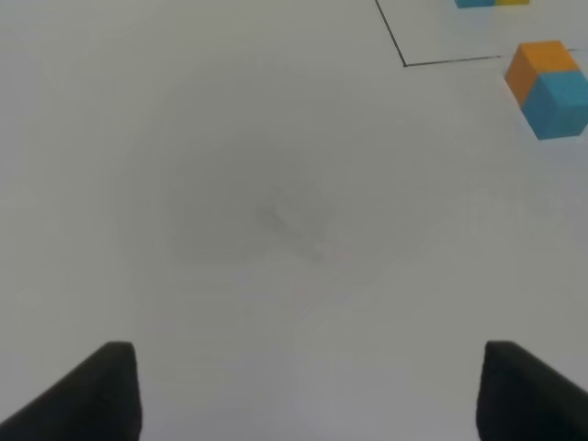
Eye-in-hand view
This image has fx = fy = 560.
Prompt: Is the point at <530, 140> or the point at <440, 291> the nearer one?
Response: The point at <440, 291>

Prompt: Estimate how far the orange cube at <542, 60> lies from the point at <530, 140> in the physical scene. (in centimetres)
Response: 7.2 centimetres

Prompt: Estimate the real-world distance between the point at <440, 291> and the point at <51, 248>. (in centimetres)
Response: 28.0 centimetres

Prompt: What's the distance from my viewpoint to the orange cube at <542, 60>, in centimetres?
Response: 49.1 centimetres

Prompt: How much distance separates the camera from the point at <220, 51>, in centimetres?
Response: 53.4 centimetres

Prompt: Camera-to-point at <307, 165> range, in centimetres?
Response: 45.9 centimetres

